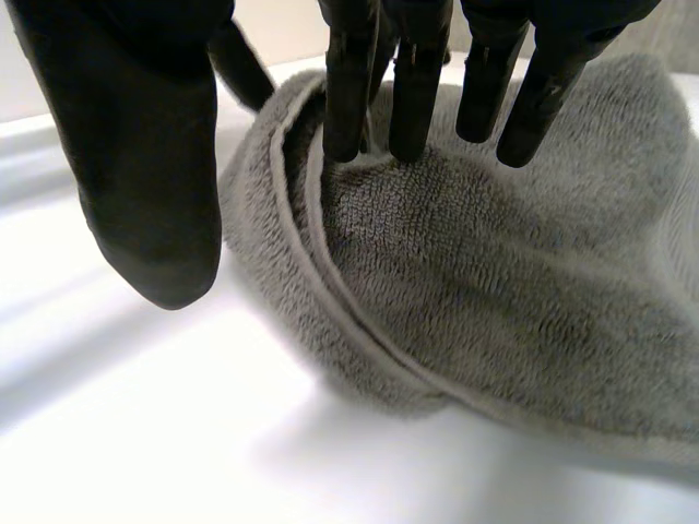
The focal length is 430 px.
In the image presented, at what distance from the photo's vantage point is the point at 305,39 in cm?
84.6

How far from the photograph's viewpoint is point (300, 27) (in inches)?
32.47

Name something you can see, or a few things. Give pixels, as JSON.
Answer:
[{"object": "towel", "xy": [492, 296]}]
